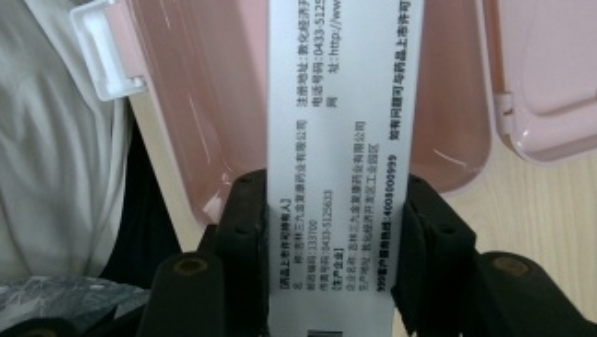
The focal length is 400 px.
<question>Which object lies further away from the lens, the spot at pixel <93, 70> or the spot at pixel <111, 229>?
(a) the spot at pixel <111, 229>
(b) the spot at pixel <93, 70></question>
<answer>(a)</answer>
<question>Determine the distance from the spot at pixel <24, 168> to the spot at pixel <557, 242>.
(a) 38.5 inches
(b) 84.2 inches
(c) 184.1 inches
(d) 17.6 inches</question>
<answer>(d)</answer>
<question>Depth of the spot at pixel <24, 168> minus depth of the spot at pixel <433, 87>?
(a) 1.0 inches
(b) 2.4 inches
(c) 3.7 inches
(d) 1.5 inches</question>
<answer>(b)</answer>
